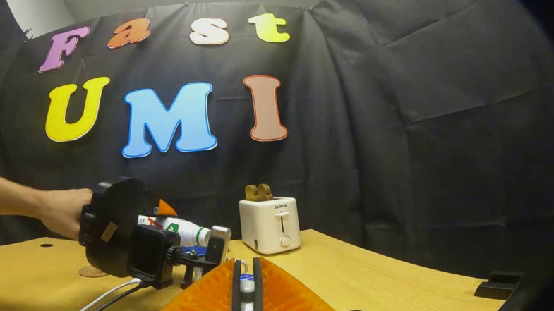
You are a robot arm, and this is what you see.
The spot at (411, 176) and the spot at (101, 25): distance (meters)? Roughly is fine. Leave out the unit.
1.71

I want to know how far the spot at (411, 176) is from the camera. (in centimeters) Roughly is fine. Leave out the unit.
60

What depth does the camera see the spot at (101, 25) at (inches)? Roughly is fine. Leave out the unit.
31

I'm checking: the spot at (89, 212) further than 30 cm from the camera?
no

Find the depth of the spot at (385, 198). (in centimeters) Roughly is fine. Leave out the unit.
66

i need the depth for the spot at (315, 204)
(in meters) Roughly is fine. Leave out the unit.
0.84

